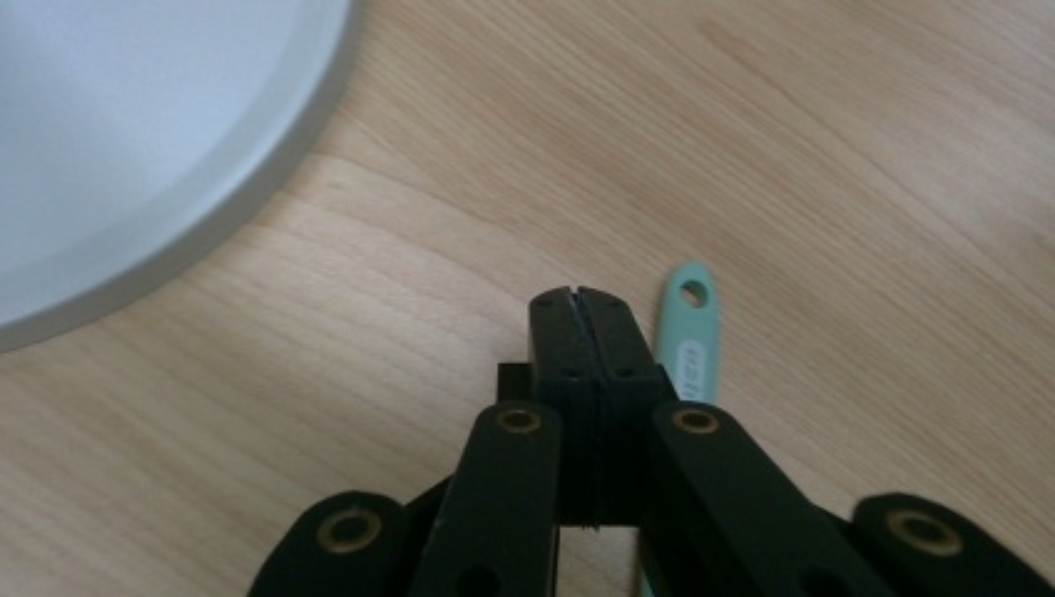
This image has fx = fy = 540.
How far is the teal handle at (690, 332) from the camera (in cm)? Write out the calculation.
Physical size ≈ 1.5 cm
Edge pixels: (658, 332), (717, 332)
Size in pixels = 717 − 658 = 59 px
Distance from the camera = focal length × physical size ÷ size in pixels = 540 × 1.5 ÷ 59 = 13.7 cm
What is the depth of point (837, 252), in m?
0.149
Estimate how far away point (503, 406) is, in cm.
7.4
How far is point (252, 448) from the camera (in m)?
0.119
